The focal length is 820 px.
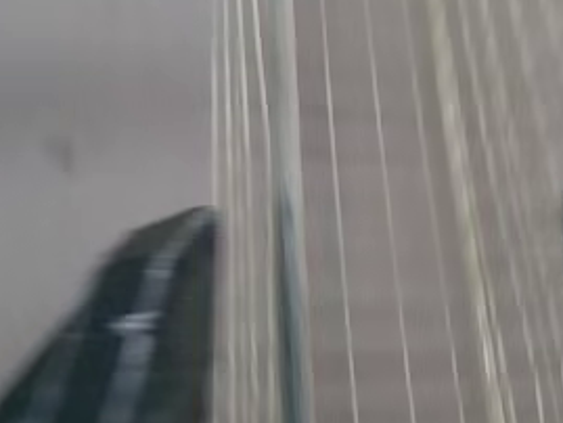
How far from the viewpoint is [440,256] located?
230 mm

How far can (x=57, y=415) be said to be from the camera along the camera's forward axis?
6.5cm

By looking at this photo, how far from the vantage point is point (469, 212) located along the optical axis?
23.9cm

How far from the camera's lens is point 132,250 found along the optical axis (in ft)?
0.271

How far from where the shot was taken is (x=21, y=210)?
8.11 inches

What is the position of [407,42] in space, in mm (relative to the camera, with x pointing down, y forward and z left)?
(-54, 258, -40)

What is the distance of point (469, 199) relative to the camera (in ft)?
0.788

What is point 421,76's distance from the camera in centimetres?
25.4

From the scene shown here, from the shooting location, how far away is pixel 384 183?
0.771 ft

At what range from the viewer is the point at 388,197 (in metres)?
0.233
